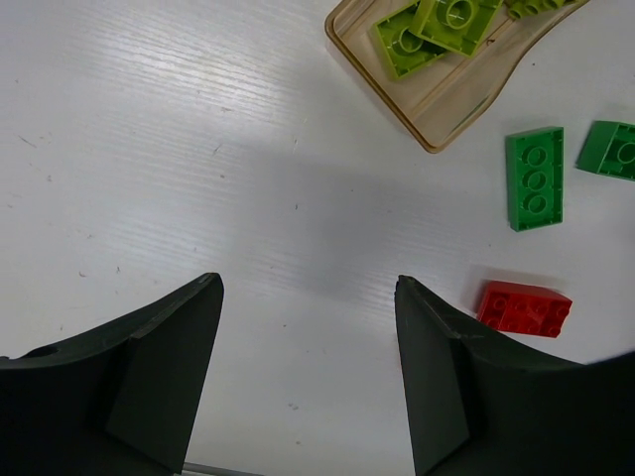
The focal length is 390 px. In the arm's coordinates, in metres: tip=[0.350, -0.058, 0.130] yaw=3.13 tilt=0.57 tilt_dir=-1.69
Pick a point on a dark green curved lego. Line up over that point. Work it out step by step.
Dark green curved lego: pixel (537, 151)
Going straight down, the gripper lands at: (297, 212)
Gap right in the image: about 0.155 m
Gap up in the image: about 0.041 m
Image right, in the arm's axes = (cos(yaw), sin(yaw)) = (cos(3.13), sin(3.13)) = (-1.000, 0.012)
Image up, in the arm's axes = (-sin(yaw), cos(yaw)) = (-0.012, -1.000)
Move = gap right * image right + gap up * image up = 0.155 * (-1.000, 0.012) + 0.041 * (-0.012, -1.000) = (-0.155, -0.039) m
Target = tip + move = (0.350, -0.058) + (-0.155, -0.039) = (0.195, -0.097) m
Length of the move = sqrt((-0.155)^2 + (-0.039)^2) = 0.160 m
Lined up already (within 0.02 m)? 0.160 >= 0.02, so no
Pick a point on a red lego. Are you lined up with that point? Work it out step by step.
Red lego: pixel (512, 307)
Going straight down, the gripper lands at: (297, 212)
Gap right in the image: about 0.151 m
Gap up in the image: about -0.066 m
Image right, in the arm's axes = (cos(yaw), sin(yaw)) = (cos(3.13), sin(3.13)) = (-1.000, 0.012)
Image up, in the arm's axes = (-sin(yaw), cos(yaw)) = (-0.012, -1.000)
Move = gap right * image right + gap up * image up = 0.151 * (-1.000, 0.012) + (-0.066) * (-0.012, -1.000) = (-0.150, 0.068) m
Target = tip + move = (0.350, -0.058) + (-0.150, 0.068) = (0.200, 0.010) m
Length of the move = sqrt((-0.150)^2 + 0.068^2) = 0.165 m
Lined up (within 0.02 m)? 0.165 >= 0.02, so no
